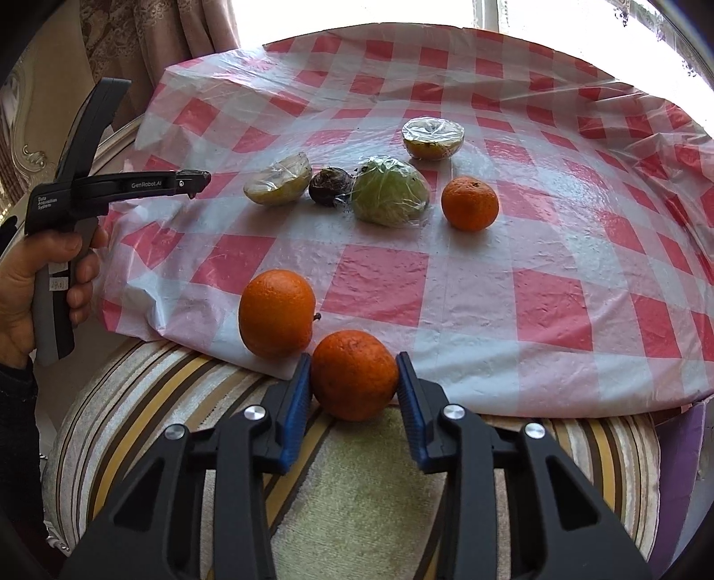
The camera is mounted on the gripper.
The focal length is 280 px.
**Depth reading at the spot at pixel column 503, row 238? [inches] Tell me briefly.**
I'd estimate 6.9 inches.

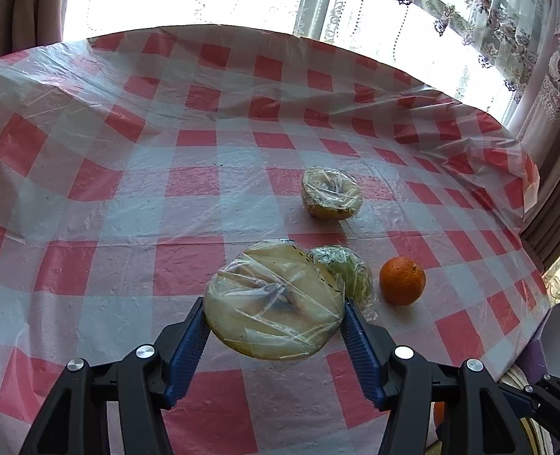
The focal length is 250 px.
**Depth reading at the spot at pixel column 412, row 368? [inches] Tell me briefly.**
I'd estimate 2.5 inches.

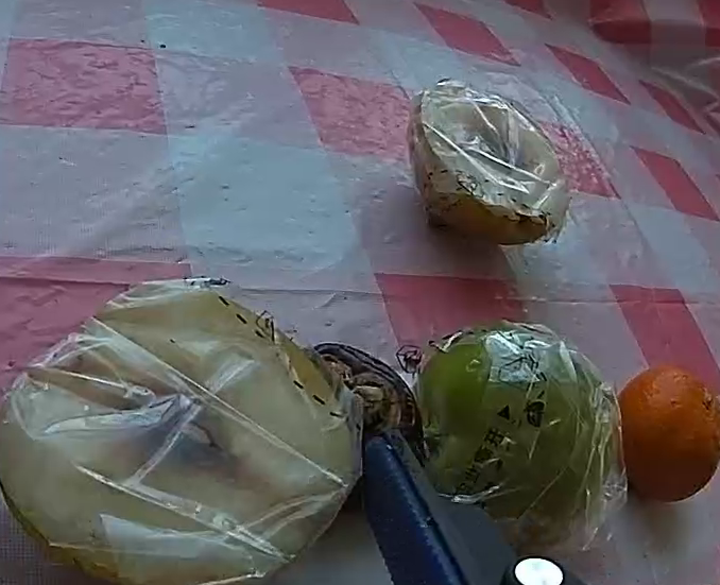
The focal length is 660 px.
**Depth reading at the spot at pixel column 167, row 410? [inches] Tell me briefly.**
I'd estimate 4.4 inches.

